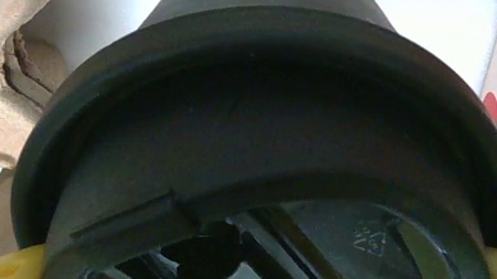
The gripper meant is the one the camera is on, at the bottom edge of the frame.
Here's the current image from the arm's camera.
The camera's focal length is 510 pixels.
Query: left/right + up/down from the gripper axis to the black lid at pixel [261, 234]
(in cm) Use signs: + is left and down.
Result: [0.1, -2.4]
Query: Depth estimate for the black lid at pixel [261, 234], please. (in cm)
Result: 6.9
